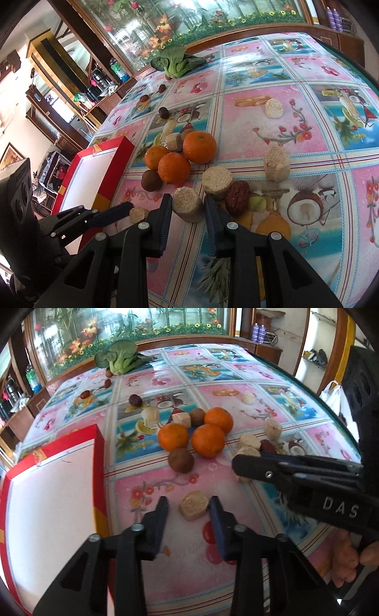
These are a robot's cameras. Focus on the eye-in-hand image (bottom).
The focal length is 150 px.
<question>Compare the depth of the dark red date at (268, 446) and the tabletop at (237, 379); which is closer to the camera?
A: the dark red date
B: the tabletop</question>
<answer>A</answer>
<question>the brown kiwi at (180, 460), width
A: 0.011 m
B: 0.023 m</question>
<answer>B</answer>
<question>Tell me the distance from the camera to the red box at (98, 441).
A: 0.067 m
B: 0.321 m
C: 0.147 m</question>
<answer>C</answer>
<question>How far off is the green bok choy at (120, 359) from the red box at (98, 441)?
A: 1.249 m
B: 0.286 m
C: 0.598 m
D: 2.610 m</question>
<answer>B</answer>
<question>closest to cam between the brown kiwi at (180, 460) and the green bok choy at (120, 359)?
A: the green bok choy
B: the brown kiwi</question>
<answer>B</answer>
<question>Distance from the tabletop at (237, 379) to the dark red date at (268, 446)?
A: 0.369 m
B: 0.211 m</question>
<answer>B</answer>
